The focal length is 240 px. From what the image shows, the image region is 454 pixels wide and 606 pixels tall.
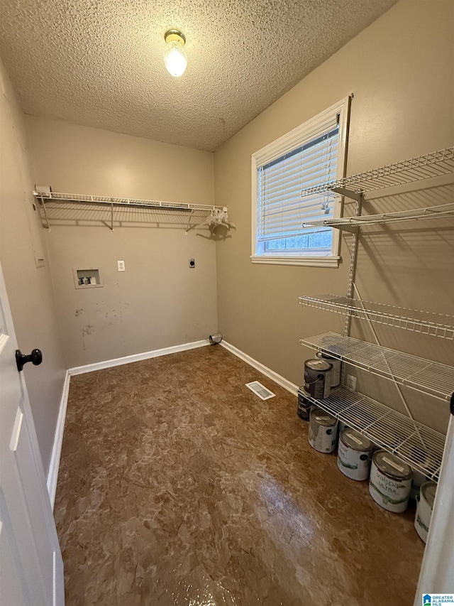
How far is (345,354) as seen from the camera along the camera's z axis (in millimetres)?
1423

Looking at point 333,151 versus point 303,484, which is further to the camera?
point 333,151

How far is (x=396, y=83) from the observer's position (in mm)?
1278

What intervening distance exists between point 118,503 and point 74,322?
6.25 feet

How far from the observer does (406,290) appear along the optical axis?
1.34 m

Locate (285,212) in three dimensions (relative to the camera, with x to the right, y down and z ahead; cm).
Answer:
(53, -82, 214)

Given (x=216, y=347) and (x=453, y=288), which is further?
(x=216, y=347)

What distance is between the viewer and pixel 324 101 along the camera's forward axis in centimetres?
166

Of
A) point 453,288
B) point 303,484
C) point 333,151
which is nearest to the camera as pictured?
point 453,288

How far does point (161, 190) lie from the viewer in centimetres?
282

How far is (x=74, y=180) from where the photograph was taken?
2.40 meters

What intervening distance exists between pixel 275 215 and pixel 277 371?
1553mm

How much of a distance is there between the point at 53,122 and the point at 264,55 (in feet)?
6.62

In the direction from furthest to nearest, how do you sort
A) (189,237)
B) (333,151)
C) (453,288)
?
1. (189,237)
2. (333,151)
3. (453,288)

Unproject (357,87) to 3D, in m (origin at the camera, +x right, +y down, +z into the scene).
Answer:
(0.81, -1.32, 1.45)

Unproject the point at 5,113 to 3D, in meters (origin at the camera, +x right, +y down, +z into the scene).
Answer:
(-1.35, -1.15, 1.44)

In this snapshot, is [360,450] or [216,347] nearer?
[360,450]

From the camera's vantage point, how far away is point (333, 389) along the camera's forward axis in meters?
1.70

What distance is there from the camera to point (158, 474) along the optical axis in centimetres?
146

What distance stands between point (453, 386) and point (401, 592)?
0.85 metres

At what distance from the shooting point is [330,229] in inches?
70.0

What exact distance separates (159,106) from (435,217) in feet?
7.47

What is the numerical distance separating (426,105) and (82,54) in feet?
6.74
